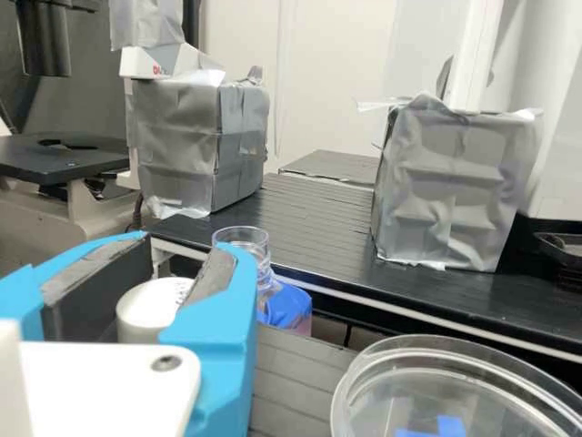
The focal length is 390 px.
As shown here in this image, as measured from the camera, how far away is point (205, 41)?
1168mm

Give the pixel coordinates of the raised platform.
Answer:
[317,224]

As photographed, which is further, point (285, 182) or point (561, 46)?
point (285, 182)

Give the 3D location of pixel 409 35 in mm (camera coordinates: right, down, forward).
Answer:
(134, -214, 467)

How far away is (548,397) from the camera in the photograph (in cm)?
17.4

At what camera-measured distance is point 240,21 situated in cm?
110.7

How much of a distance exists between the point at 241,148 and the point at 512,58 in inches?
9.29

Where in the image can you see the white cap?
(148, 314)

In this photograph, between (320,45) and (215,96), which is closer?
(215,96)

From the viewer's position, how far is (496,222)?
0.279 m

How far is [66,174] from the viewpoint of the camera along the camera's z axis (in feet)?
1.246

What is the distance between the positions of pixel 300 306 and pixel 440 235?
11.9 centimetres

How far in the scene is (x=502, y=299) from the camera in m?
0.253

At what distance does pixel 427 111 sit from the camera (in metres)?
0.262

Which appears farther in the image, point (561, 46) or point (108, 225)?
point (108, 225)

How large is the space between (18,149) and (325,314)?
0.390 m

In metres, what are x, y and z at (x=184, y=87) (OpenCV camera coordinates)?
(-0.091, -0.108, 0.328)

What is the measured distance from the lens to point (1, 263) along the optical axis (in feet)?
1.589

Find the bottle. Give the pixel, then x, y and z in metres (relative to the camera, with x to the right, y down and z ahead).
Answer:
(293, 305), at (-0.001, 0.054, 0.243)

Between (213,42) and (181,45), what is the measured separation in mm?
881
